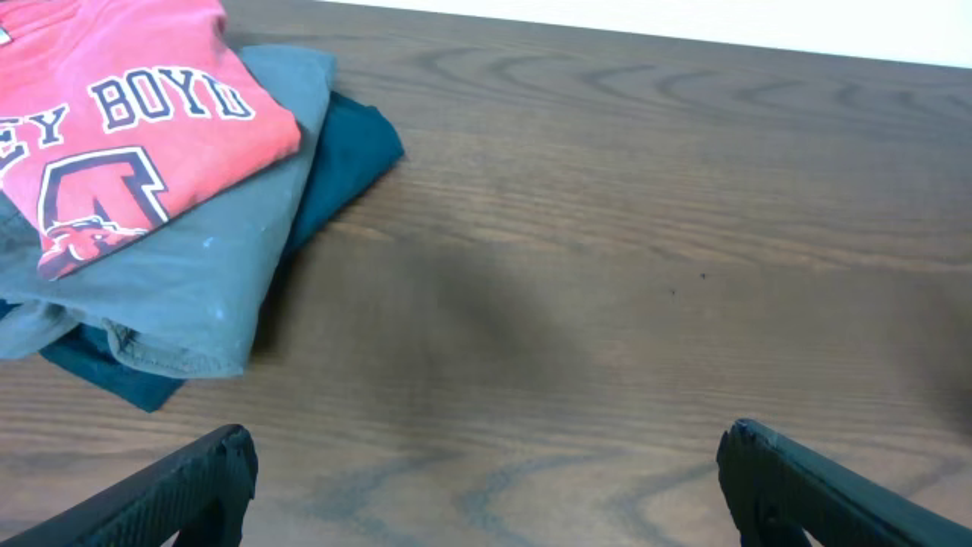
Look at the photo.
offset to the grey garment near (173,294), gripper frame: Left: 7.5 in, then down: 2.7 in, then forward: 7.5 in
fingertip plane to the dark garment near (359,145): 14.3 in
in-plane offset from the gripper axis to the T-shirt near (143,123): Left: 8.4 in, then up: 0.9 in
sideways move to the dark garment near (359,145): Left: 4.5 in
